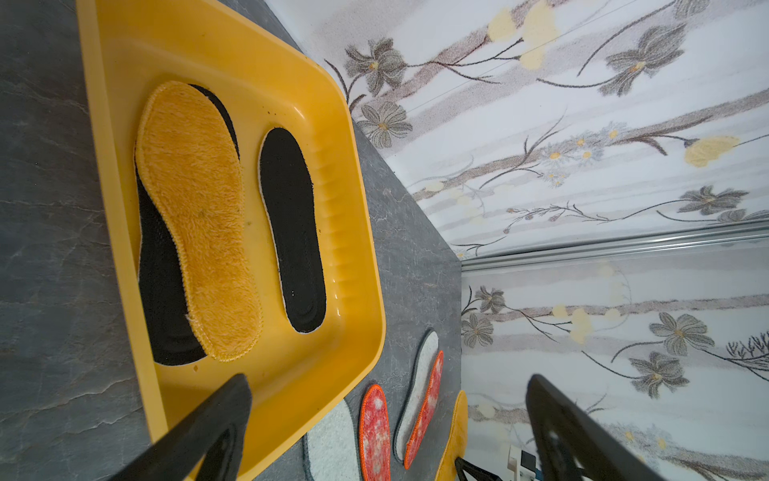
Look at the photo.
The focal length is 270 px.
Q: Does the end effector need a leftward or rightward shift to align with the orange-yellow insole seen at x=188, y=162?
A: Left.
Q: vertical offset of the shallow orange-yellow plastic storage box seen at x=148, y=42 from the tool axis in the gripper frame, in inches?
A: 4.9 inches up.
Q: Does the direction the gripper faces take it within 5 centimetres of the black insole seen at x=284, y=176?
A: No.
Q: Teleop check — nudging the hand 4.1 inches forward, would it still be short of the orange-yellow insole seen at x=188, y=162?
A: Yes.
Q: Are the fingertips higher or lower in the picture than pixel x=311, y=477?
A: Higher.
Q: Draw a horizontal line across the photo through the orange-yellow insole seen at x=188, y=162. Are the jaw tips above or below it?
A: Below.
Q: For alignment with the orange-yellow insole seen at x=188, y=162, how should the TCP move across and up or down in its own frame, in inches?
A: 6.8 inches to the left and 1.5 inches up.
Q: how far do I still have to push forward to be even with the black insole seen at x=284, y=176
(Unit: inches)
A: 10.1 inches.
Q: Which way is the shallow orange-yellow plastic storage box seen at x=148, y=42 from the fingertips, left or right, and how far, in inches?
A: 7.9 inches to the left.
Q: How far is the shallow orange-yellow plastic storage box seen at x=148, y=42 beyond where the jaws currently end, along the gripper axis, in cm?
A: 20.2 centimetres.
